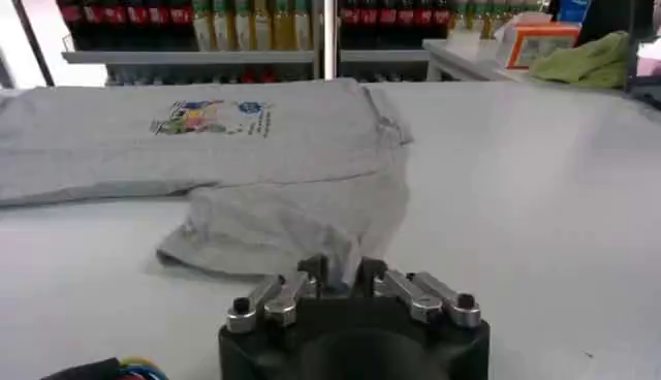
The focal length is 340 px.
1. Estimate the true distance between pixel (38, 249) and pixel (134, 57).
about 50.5 inches
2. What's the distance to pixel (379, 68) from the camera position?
about 57.1 inches
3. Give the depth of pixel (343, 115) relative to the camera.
about 17.4 inches
